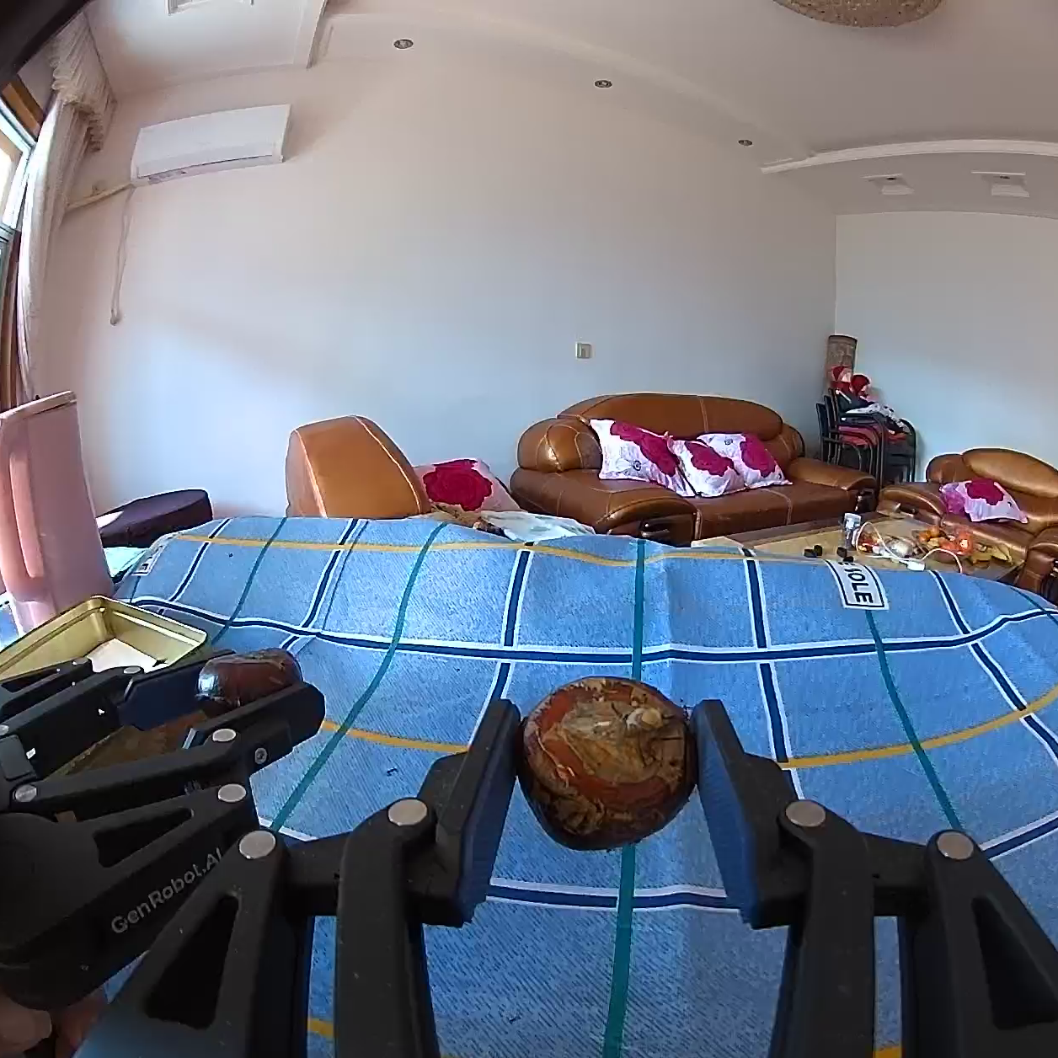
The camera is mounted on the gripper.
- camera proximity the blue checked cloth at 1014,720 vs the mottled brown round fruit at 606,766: The mottled brown round fruit.
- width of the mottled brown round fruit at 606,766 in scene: 3.8 centimetres.
